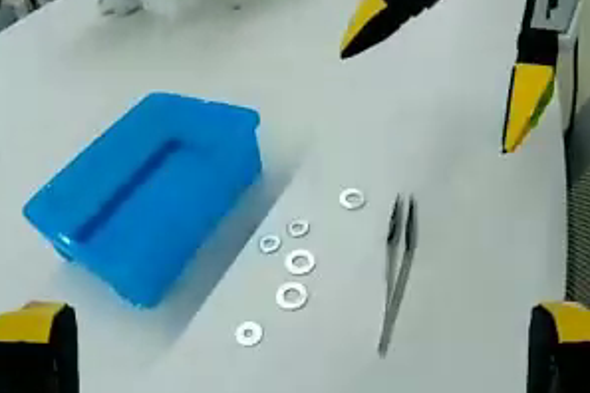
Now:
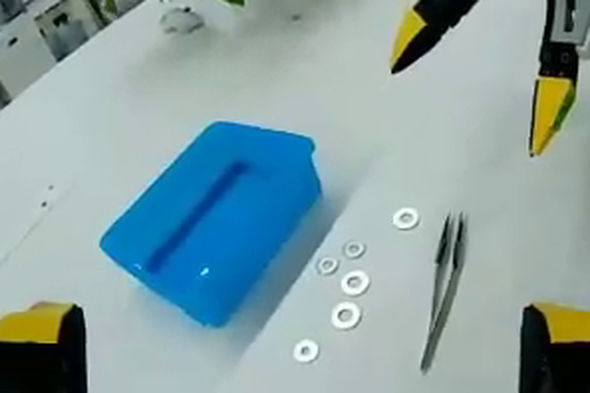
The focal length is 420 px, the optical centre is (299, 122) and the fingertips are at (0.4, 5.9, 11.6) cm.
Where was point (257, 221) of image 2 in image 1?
[192, 193]
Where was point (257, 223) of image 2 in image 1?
[192, 196]
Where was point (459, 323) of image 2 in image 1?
[414, 306]
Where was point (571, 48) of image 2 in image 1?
[553, 36]
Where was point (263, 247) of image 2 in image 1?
[199, 223]
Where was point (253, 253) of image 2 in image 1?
[188, 228]
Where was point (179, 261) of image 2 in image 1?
[109, 233]
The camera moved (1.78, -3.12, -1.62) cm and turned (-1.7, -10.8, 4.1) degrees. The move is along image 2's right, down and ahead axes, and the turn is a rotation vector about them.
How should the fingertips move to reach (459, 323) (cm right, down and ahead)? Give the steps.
Match in image 1: (414, 306)
Lens distortion: too large to triangulate
Depth ≈ 23.0 cm
Right of the camera ≈ 10.1 cm
Down from the camera ≈ 12.7 cm
From the fingertips = (right, down, depth) - fingertips = (10.1, 12.7, 23.0) - (0.4, 5.9, 11.6) = (9.7, 6.8, 11.4) cm
Between the fingers? no
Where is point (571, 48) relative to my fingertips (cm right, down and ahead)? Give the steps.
Match in image 1: (553, 36)
Lens distortion: too large to triangulate
Depth ≈ 21.3 cm
Right of the camera ≈ 16.4 cm
Down from the camera ≈ -4.5 cm
From the fingertips = (right, down, depth) - fingertips = (16.4, -4.5, 21.3) - (0.4, 5.9, 11.6) = (16.0, -10.4, 9.7) cm
Between the fingers? no
